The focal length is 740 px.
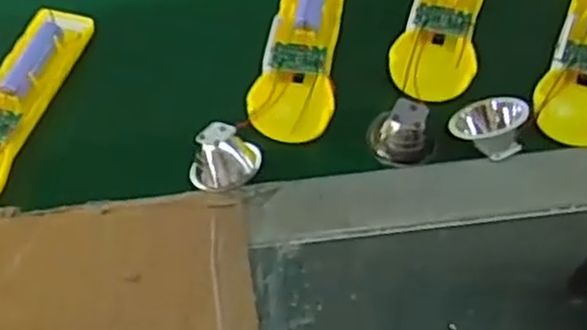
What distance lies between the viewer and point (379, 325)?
404mm

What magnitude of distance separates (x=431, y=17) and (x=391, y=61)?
0.038m

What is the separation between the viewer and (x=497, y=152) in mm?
445

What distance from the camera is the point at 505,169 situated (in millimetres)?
443

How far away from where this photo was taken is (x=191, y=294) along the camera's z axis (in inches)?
15.63

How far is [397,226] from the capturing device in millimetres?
427

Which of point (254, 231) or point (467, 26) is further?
point (467, 26)

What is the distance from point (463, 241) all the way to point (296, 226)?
3.58 inches

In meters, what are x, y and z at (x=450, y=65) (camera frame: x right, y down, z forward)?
(0.092, -0.059, 0.463)

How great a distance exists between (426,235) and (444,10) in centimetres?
14.7

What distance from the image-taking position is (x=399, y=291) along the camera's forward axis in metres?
0.415

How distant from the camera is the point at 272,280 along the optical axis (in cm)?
41.1

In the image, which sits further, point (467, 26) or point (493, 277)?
point (467, 26)

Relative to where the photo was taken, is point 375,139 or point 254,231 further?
point 375,139

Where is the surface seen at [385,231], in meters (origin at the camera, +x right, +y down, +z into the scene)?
(0.050, 0.037, 0.427)

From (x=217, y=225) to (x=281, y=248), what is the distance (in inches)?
1.50

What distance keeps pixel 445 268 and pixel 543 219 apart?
6.1 centimetres

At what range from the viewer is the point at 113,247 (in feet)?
1.329

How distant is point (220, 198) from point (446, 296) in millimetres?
134

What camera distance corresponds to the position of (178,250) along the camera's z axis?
40.7 centimetres

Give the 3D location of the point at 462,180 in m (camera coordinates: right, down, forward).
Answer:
(0.094, 0.009, 0.440)
